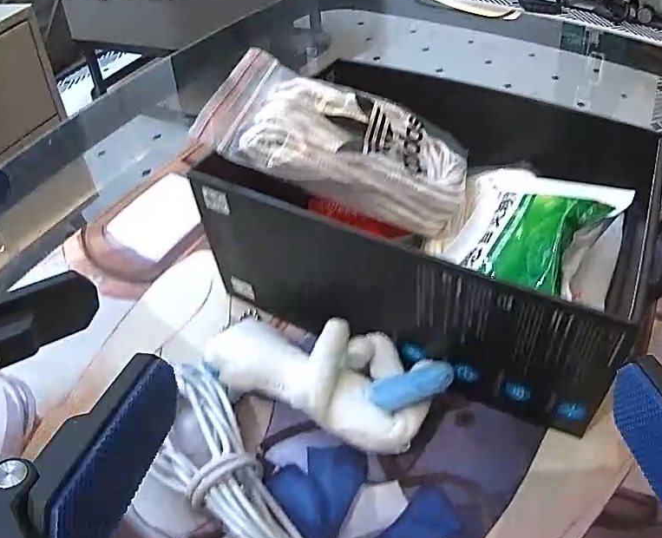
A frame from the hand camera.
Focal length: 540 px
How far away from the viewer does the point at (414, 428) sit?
184 millimeters
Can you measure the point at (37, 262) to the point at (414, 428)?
245 millimeters
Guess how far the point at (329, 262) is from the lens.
193 millimeters
